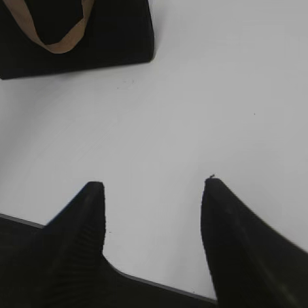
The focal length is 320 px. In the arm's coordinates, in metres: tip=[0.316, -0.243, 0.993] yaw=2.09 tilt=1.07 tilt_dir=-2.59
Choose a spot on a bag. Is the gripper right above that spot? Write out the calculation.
Bag: at (110, 27)
Going straight down, the gripper lands at: (162, 298)
Offset right in the picture ≈ -0.056 m
Offset up in the picture ≈ 0.297 m
Picture right, in the arm's axes = (cos(yaw), sin(yaw)) = (cos(2.09), sin(2.09)) = (-0.496, 0.868)
Picture up, in the arm's axes = (-sin(yaw), cos(yaw)) = (-0.868, -0.496)
Move = offset right × picture right + offset up × picture up = -0.056 × (-0.496, 0.868) + 0.297 × (-0.868, -0.496) = (-0.230, -0.196) m
Goal = tip + move = (0.316, -0.243) + (-0.230, -0.196) = (0.086, -0.439) m
Distance to move = √((-0.230)² + (-0.196)²) = 0.302 m
Lined up (within 0.02 m)? 0.302 ≥ 0.02, so no
